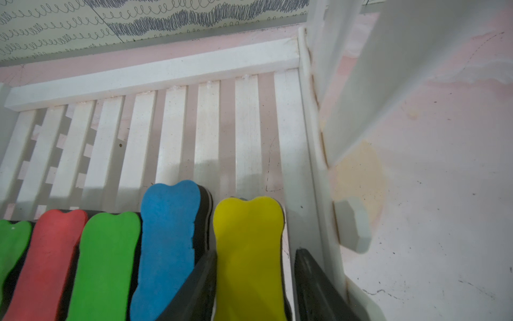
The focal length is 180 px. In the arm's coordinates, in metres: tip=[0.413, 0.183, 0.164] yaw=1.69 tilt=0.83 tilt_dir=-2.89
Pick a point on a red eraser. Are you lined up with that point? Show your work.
Red eraser: pixel (52, 246)
Where the gripper would land if lowered vertically: (254, 259)
Gap right in the picture: about -0.125 m
Gap up in the picture: about 0.003 m
Picture right, in the arm's axes = (cos(yaw), sin(yaw)) = (cos(1.69), sin(1.69)) = (-0.119, 0.993)
Picture up, in the arm's axes = (-sin(yaw), cos(yaw)) = (-0.993, -0.119)
Move = gap right * picture right + gap up * picture up = -0.125 * (-0.119, 0.993) + 0.003 * (-0.993, -0.119) = (0.012, -0.124) m
New position = tip + move = (0.413, 0.183) + (0.012, -0.124) = (0.425, 0.059) m
Length of the move = sqrt(0.012^2 + (-0.124)^2) = 0.125 m
Lined up (within 0.02 m)? 0.125 >= 0.02, so no
